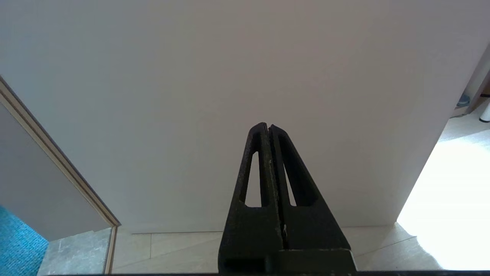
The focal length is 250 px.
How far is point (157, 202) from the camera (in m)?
0.784
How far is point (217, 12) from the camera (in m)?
0.422
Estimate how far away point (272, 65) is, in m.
0.481
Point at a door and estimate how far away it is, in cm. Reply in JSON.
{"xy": [229, 76], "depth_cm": 49.9}
